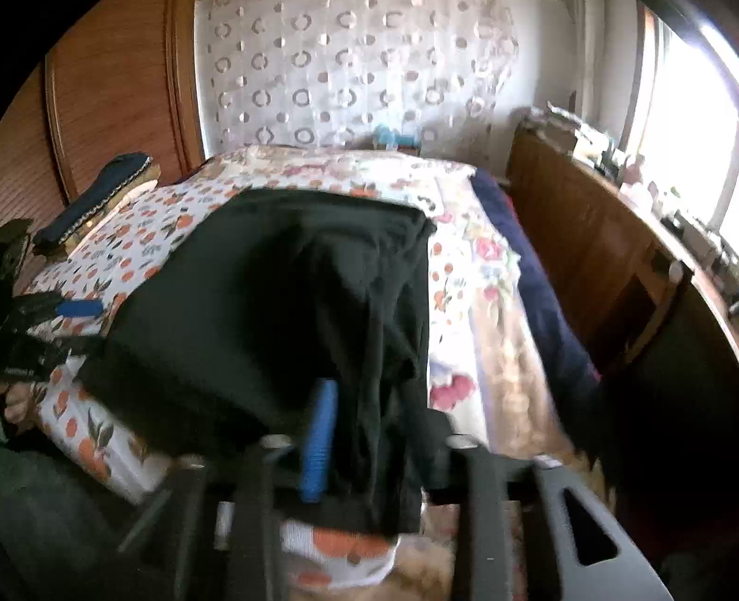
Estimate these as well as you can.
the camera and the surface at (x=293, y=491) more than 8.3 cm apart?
nope
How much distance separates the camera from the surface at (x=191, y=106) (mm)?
1560 mm
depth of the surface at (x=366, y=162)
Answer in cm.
129.4 cm
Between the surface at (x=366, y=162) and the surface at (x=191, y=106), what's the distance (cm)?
162.3 cm
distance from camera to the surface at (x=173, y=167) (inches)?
42.2 in
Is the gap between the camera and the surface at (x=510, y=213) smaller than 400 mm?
nope
